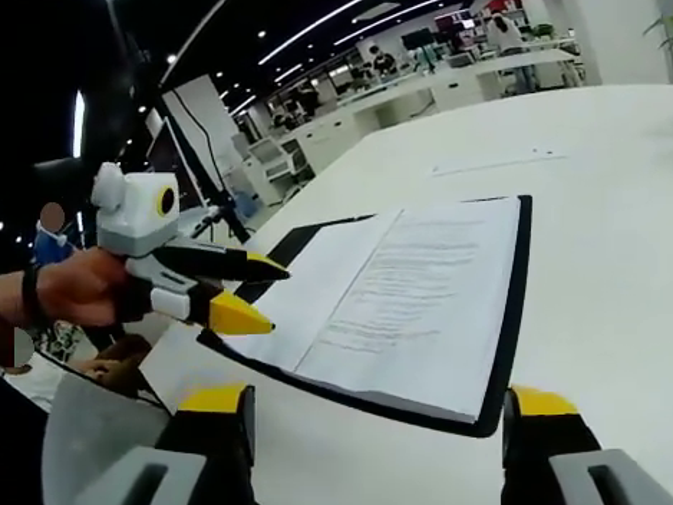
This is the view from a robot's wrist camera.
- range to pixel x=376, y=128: 289.6cm
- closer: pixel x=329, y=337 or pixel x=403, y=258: pixel x=329, y=337
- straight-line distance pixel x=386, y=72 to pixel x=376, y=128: 307.3cm
